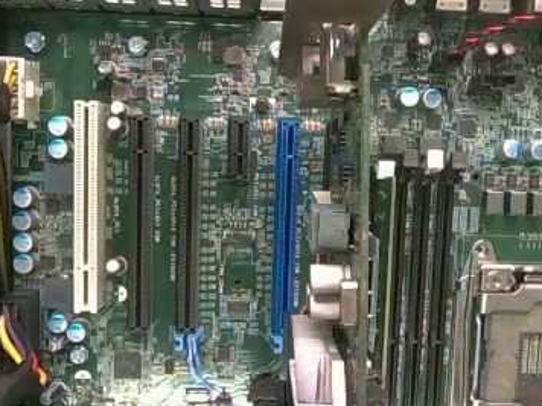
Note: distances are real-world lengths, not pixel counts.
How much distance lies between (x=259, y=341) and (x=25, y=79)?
0.466ft

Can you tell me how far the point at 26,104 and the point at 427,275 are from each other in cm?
17.9

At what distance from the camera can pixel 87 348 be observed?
0.256m

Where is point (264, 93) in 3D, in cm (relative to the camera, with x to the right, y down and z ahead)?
(-0.3, -4.6, 25.4)

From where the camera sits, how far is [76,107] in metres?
0.237

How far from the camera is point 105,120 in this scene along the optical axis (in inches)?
9.81

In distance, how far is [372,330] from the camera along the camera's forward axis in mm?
257

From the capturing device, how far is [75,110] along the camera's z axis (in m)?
0.237

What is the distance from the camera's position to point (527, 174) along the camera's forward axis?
261 mm

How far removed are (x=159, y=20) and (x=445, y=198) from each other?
142mm

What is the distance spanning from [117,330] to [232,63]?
0.405ft

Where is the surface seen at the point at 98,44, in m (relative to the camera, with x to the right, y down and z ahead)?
(-0.071, -0.065, 0.250)

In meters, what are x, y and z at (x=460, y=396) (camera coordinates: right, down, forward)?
(0.085, 0.087, 0.264)

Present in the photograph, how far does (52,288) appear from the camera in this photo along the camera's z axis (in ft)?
0.823

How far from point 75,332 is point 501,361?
0.610 feet

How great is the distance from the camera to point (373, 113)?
0.257m

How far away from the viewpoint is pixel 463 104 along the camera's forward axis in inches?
10.19

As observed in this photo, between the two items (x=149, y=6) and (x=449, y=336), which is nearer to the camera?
(x=149, y=6)

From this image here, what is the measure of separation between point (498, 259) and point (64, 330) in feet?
0.624
